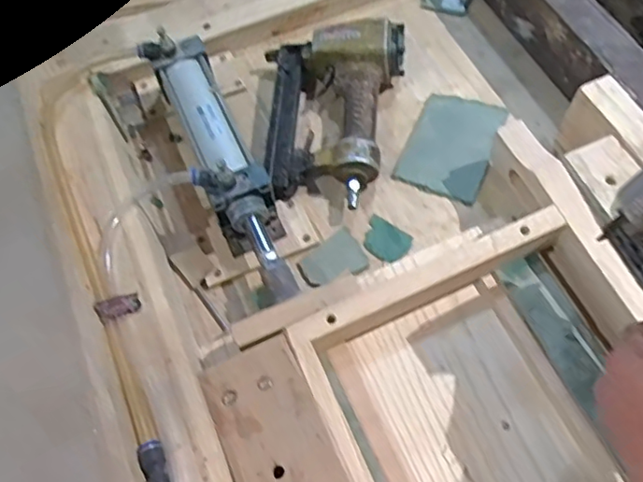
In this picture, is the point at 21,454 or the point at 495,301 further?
the point at 495,301

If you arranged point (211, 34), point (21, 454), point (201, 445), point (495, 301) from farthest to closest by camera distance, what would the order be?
point (211, 34), point (495, 301), point (201, 445), point (21, 454)

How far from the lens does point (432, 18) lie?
0.74m

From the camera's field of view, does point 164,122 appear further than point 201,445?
Yes

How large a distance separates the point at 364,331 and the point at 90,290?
0.793ft

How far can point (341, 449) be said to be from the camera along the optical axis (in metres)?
0.45

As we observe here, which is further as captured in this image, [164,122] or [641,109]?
[164,122]

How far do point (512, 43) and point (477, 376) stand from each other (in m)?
0.41

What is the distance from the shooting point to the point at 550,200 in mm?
537

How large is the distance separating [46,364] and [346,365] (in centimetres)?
24.6

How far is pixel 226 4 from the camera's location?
0.76 meters

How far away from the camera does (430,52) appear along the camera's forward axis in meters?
0.71

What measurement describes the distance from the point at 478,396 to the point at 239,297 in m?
0.24

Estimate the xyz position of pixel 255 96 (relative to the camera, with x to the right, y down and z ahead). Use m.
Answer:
(-0.078, -0.172, 0.690)

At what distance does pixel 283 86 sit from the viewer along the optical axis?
659mm

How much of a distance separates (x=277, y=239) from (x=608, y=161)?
1.067 feet

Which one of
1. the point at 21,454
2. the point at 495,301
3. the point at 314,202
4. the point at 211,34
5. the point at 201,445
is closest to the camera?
the point at 21,454

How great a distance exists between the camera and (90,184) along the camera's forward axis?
0.54 m

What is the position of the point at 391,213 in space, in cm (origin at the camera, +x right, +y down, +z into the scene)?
(7.4, -2.9, 61.7)

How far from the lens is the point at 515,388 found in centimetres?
51.2

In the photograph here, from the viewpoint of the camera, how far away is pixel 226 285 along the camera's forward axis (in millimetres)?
586

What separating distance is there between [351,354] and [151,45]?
38.2 cm

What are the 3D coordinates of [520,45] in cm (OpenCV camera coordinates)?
(23.9, -23.5, 69.8)
